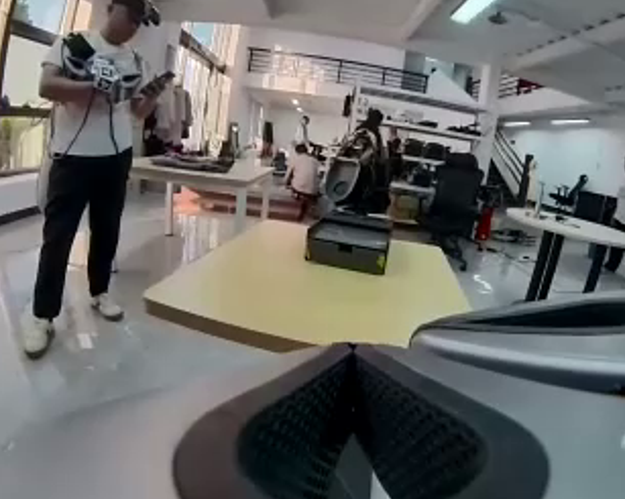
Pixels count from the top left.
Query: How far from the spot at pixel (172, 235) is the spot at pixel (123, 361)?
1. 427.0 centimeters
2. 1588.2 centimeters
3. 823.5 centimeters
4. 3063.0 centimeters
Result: 1. 427.0 centimeters
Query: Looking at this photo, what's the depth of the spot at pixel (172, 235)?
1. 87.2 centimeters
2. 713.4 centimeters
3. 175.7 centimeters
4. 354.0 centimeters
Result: 2. 713.4 centimeters
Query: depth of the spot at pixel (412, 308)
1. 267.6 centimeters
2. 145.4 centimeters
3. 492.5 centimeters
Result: 2. 145.4 centimeters
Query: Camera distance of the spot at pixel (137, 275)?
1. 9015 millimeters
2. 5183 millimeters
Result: 2. 5183 millimeters
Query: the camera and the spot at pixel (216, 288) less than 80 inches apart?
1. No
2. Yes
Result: 2. Yes
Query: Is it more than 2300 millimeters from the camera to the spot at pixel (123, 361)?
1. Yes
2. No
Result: 1. Yes
